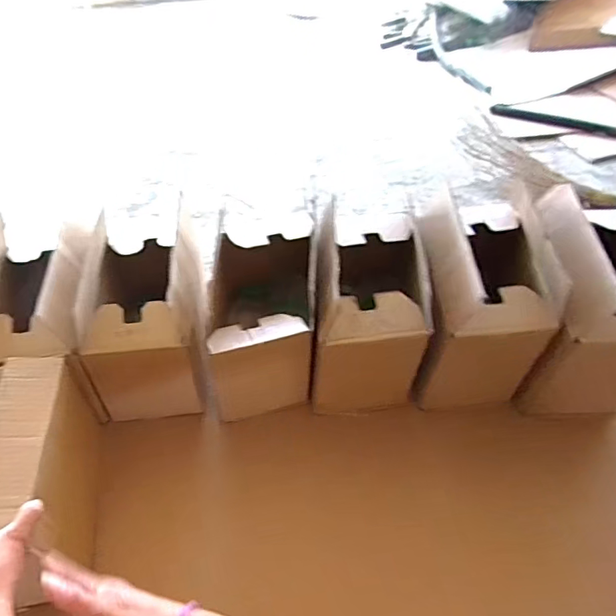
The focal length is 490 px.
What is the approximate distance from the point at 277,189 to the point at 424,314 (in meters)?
1.990

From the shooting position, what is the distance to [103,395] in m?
0.611

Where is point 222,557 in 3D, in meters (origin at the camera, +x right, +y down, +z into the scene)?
(-0.132, 0.376, 0.669)

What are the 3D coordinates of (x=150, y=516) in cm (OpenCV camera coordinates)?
(-23.7, 31.2, 66.1)

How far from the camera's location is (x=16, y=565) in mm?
357

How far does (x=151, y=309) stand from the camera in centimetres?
58.1

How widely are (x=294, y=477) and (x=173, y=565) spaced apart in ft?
0.735

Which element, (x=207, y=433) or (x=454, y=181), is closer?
(x=207, y=433)

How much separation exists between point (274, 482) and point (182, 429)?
16.3 cm

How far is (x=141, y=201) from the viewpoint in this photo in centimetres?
225.0

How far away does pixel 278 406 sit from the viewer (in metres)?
0.690

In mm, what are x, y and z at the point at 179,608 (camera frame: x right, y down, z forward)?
(-104, 242, 348)

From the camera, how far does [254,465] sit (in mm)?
696

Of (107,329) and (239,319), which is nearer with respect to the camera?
(107,329)

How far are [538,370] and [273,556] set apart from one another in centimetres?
46.7

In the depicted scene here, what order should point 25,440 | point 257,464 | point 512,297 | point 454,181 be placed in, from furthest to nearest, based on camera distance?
point 454,181, point 257,464, point 512,297, point 25,440

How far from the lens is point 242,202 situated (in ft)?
7.948

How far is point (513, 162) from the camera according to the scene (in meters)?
2.437

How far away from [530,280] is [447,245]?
0.144 m

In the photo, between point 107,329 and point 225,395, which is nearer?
point 107,329

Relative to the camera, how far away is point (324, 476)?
72.7 cm

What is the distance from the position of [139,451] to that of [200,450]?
0.090 meters

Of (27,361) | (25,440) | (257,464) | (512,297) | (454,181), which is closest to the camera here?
(25,440)
